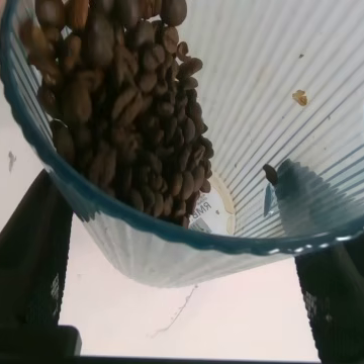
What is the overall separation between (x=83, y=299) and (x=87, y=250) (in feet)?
0.238

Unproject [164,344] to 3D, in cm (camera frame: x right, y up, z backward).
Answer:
(-2.1, -18.9, -37.8)

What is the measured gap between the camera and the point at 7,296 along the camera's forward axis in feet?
0.221

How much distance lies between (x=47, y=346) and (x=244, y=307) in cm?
31.9

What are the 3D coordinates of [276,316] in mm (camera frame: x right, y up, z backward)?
(98, -141, -351)

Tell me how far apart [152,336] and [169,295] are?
2.64 inches

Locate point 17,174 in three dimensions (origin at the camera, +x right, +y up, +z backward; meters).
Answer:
(-0.147, 0.007, -0.280)

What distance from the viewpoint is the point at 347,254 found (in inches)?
3.46

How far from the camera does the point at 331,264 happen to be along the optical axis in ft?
0.295

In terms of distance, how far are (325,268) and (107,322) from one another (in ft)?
1.083

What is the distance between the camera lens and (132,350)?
0.386 metres

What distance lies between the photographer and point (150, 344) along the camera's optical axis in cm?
37.9

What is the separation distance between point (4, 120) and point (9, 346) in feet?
0.790

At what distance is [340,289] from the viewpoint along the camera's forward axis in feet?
0.280

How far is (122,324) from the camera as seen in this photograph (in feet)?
1.206

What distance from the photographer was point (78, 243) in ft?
1.036

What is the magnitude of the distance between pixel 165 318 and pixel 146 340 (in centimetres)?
4.3

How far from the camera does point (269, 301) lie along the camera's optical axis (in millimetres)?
343
